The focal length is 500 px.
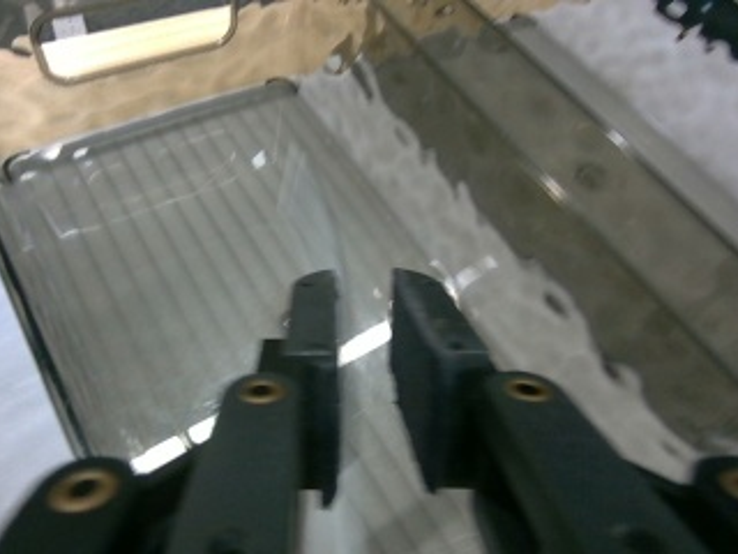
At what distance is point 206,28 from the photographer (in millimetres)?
221

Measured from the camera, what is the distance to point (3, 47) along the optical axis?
0.172 meters

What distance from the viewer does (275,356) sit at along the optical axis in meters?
0.080

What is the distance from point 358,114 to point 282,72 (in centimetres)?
5.7

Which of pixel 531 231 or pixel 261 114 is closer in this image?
pixel 531 231

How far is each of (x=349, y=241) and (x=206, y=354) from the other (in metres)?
0.082

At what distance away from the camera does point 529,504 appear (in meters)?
0.056

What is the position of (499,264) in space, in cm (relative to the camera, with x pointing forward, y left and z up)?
(19.9, -5.0, 0.5)

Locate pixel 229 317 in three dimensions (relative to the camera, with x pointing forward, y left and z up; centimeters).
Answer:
(19.6, 5.6, -1.6)

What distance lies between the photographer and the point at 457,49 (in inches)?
8.66

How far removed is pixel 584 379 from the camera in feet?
0.615

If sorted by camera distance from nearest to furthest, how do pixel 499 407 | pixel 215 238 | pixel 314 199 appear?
pixel 499 407
pixel 215 238
pixel 314 199

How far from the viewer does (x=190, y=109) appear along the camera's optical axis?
0.799 ft

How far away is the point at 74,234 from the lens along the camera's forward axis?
196mm

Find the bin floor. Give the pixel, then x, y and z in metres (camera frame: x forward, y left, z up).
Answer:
(181, 259), at (0.203, 0.079, 0.007)

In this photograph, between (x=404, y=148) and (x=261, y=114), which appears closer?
(x=404, y=148)

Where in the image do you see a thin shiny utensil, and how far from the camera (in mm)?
(374, 342), 206 mm

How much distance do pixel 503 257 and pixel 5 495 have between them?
190 millimetres

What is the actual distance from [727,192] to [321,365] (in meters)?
0.317
